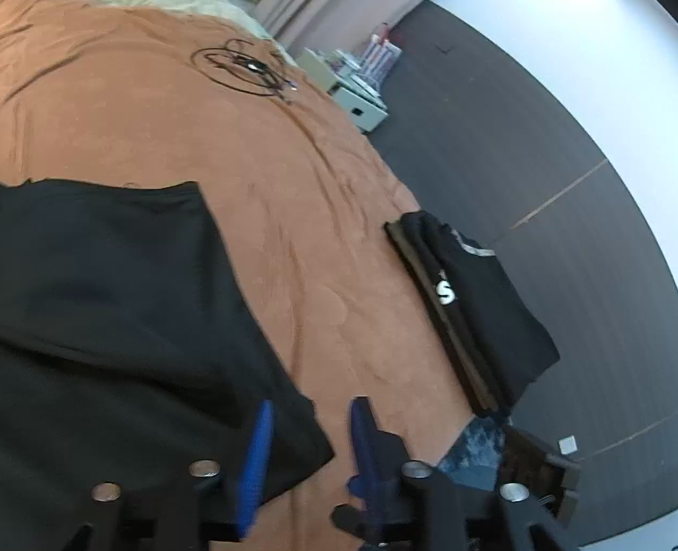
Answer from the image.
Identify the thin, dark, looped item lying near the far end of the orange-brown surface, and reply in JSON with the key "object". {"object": "coiled cable"}
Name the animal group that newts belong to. Newts are amphibians.
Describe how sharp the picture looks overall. The picture is somewhat soft, with fine details a little blurred.
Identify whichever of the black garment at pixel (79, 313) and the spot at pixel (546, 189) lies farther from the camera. the spot at pixel (546, 189)
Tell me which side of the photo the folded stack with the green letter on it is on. The folded stack is on the right, but the letter on it is white, not green.
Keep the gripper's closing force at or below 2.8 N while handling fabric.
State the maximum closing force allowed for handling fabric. 2.8 N
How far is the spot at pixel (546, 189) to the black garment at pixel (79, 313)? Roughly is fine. 62 inches
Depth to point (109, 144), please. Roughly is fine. 11 inches
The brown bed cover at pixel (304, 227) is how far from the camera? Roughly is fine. 17 inches
